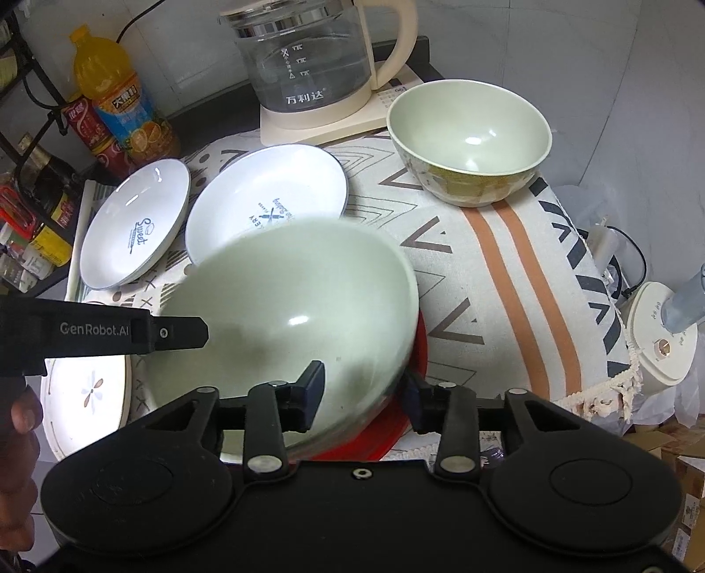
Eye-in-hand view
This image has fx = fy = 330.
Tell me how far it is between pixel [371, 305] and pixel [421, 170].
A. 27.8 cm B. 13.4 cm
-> B
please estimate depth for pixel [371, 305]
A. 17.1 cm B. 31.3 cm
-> A
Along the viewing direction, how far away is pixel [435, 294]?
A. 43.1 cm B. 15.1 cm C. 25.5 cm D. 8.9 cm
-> C
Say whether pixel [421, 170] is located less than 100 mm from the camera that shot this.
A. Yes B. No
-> B
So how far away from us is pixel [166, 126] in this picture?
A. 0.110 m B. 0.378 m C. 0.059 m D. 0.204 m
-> B
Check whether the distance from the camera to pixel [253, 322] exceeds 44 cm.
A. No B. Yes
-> A
